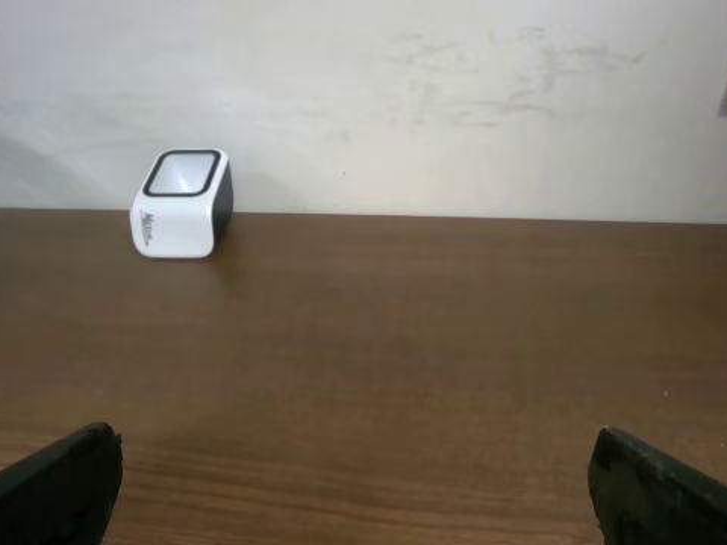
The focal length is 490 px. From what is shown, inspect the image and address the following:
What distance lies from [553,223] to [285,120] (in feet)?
1.137

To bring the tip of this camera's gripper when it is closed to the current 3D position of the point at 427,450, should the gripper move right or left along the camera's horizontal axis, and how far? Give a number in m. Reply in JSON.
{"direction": "right", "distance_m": 0.042}

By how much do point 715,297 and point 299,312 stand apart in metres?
0.381

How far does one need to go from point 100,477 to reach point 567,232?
574 millimetres

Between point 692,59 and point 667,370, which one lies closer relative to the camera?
point 667,370

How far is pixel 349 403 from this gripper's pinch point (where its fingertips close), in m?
0.252

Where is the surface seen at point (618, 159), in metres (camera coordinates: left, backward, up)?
(-0.295, -0.570, 0.130)

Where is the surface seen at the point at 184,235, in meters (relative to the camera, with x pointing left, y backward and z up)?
(0.190, -0.517, 0.039)

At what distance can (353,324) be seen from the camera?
1.388 feet

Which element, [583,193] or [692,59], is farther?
[583,193]

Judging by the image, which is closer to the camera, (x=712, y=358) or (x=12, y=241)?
(x=712, y=358)

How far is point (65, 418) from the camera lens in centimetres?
33.1

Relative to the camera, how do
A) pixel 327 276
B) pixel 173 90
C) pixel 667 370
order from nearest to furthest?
pixel 667 370 → pixel 327 276 → pixel 173 90

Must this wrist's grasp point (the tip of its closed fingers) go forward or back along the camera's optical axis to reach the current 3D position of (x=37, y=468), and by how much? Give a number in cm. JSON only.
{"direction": "back", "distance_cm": 2.3}

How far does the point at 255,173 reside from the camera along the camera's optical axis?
0.622 metres

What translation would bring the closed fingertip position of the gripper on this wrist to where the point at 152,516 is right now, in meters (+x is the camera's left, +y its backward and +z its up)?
(0.114, -0.171, -0.100)

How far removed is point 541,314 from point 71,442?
1.339 ft

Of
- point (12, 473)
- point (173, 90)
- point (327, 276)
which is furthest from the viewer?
point (173, 90)

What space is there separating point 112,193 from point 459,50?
0.479m

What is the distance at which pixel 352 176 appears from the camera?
61.2 centimetres

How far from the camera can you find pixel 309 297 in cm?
46.1

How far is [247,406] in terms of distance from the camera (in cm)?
33.9

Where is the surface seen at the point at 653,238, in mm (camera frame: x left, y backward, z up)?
(-331, -564, 39)

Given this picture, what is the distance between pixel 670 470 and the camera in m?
0.075

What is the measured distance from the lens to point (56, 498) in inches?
2.94

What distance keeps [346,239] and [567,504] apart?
1.203 ft

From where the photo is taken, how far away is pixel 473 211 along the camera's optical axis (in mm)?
620
